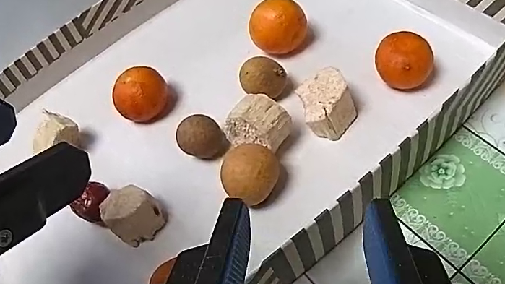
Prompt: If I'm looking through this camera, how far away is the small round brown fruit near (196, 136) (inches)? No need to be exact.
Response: around 8 inches

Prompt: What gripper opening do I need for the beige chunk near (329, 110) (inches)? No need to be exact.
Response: around 1 inch

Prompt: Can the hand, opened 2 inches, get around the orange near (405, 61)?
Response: yes

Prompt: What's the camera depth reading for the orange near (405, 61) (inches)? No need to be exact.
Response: around 9 inches

